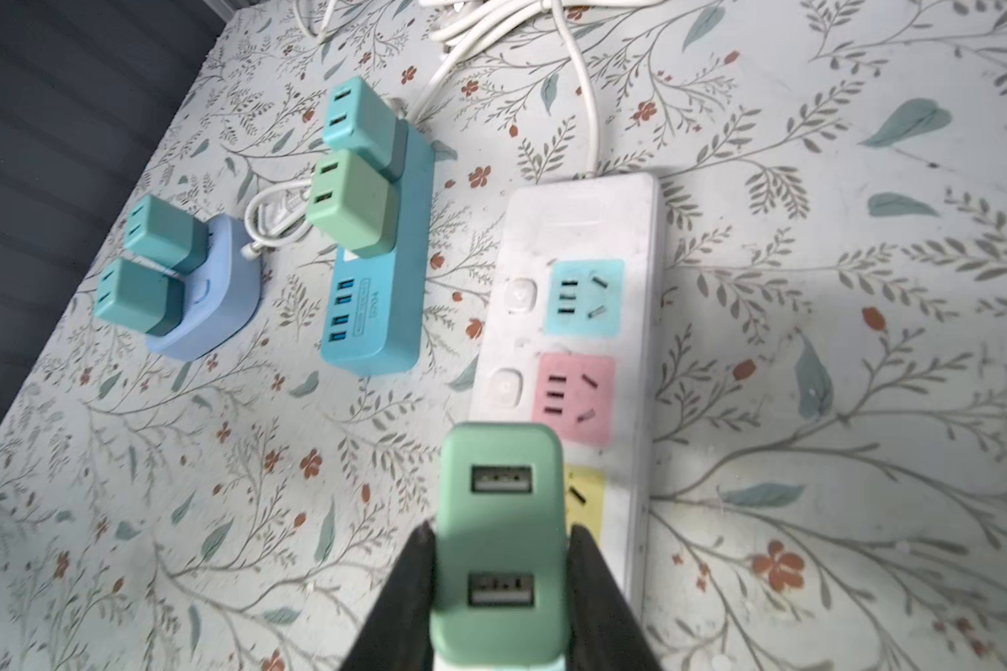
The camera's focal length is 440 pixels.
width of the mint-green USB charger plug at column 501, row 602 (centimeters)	2.5
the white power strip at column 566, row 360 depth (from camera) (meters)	0.190
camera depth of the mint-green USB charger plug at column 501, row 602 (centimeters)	8.1
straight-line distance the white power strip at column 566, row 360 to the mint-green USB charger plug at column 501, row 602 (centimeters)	11.6
